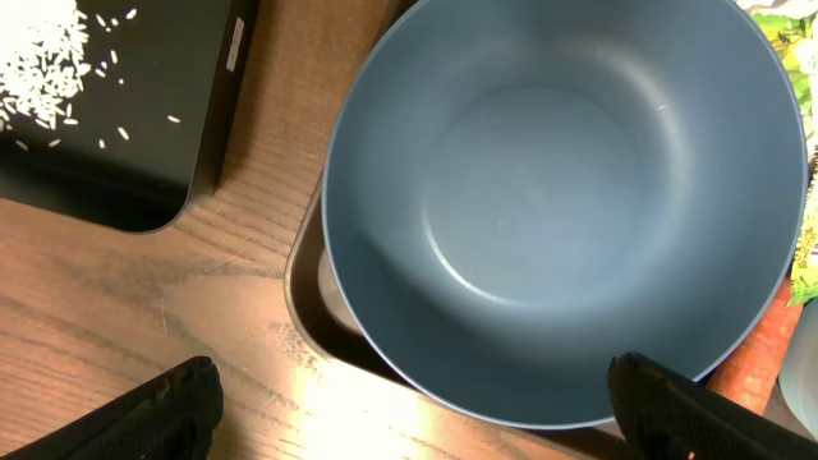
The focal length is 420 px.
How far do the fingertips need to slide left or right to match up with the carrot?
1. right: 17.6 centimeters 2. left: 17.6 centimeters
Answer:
1.
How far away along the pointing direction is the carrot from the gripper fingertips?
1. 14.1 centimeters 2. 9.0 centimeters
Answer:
2.
